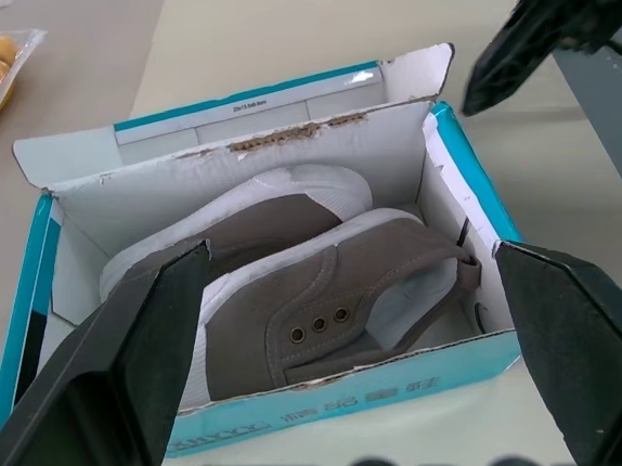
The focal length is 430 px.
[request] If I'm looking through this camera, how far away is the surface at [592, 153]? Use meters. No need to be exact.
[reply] It's roughly 0.28 meters from the lens.
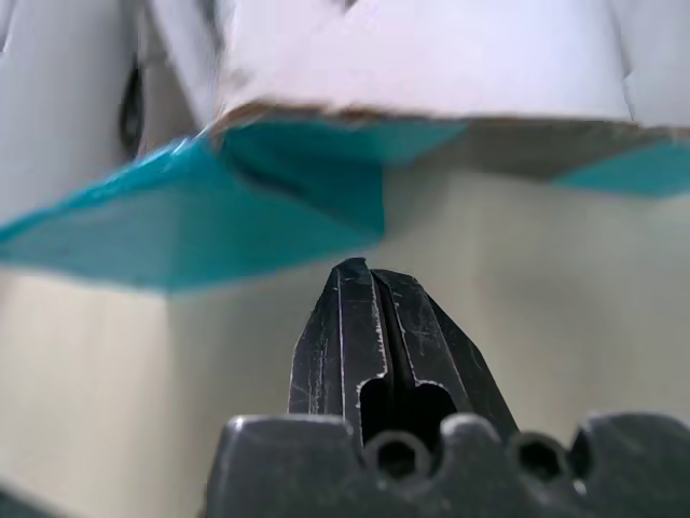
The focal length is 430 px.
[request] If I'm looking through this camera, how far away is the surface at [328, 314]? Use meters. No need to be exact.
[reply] It's roughly 0.07 meters from the lens.
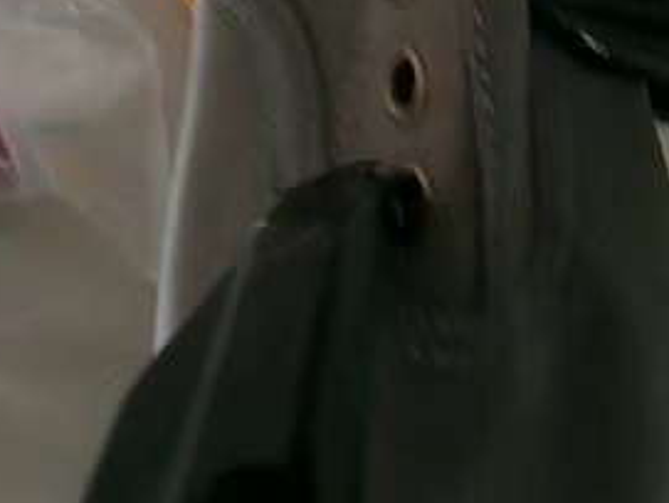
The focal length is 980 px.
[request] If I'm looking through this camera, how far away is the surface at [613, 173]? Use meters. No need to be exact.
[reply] It's roughly 0.12 meters from the lens.
